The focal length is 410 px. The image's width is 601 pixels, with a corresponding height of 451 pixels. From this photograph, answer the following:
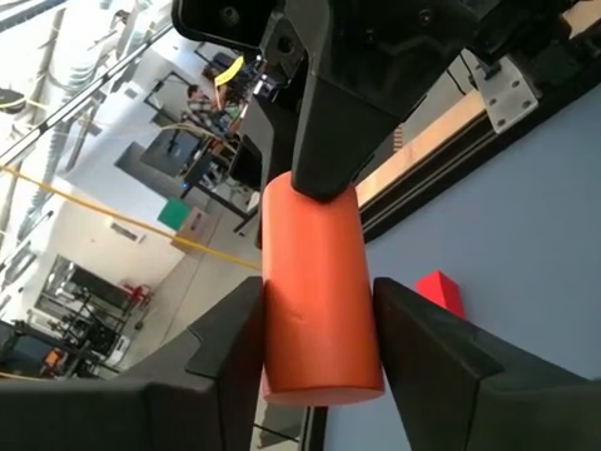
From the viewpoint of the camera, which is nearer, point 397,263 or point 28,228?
point 397,263

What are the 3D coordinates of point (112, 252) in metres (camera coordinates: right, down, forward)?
(-2.278, 0.326, 4.775)

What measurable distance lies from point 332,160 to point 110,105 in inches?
214.52

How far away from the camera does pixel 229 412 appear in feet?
0.217

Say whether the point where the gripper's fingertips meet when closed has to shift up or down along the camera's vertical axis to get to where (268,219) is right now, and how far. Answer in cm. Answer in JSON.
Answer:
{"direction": "up", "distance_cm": 2.2}

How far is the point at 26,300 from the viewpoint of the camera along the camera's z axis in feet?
13.606

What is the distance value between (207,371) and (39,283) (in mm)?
5106

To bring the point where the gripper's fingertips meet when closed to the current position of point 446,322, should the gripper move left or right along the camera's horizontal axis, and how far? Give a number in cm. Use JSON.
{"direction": "right", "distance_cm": 2.2}

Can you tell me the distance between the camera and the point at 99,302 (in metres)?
4.502

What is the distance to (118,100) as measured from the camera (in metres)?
4.867

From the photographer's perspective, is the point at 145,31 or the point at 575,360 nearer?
the point at 575,360

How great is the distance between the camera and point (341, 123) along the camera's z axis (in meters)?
0.117

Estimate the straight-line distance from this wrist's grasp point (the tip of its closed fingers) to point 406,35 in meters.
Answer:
0.088

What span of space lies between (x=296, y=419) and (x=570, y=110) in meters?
1.884

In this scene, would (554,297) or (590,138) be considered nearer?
(554,297)

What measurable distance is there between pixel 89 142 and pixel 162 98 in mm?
1028

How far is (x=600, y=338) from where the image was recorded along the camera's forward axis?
0.905 feet

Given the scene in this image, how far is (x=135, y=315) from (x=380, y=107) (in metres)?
5.132

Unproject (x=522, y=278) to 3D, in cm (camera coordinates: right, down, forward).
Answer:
(18.9, 4.6, 35.1)

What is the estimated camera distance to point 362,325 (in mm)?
93

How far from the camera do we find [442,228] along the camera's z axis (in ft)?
1.558

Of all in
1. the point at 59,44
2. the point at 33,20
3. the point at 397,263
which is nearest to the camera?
the point at 397,263

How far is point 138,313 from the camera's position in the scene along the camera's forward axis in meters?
4.734

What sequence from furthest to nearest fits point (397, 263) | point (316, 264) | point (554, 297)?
point (397, 263), point (554, 297), point (316, 264)

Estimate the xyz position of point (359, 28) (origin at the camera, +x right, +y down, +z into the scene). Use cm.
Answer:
(1.9, -6.2, 12.9)

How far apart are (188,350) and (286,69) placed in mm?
146

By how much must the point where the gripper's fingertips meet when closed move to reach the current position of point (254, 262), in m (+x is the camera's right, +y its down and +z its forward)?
(-0.436, 0.326, 3.659)
